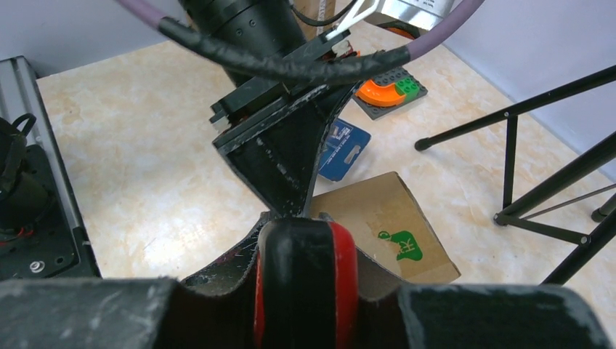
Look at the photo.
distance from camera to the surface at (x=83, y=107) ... 49.0 cm.
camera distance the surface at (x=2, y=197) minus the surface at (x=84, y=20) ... -22.3 cm.
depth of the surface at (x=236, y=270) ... 8.3 cm.
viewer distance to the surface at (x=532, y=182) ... 48.6 cm.
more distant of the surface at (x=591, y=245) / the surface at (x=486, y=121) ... The surface at (x=486, y=121).
